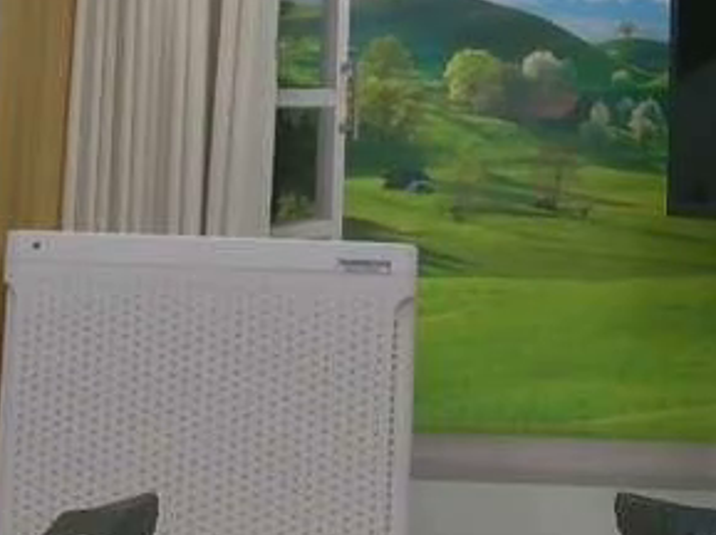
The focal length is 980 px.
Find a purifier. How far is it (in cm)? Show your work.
Location: (206, 409)
Edge pixels: (0, 407), (409, 422)
Span in the image = sqrt((409 - 0)^2 + (422 - 407)^2) = 409 px
True span: about 54.2 cm
Distance from the camera = focal length * true span / span in the image = 980 * 54.2 / 409 = 129.9 cm
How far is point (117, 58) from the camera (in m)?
1.724
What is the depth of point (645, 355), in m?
1.759
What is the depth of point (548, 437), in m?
1.761
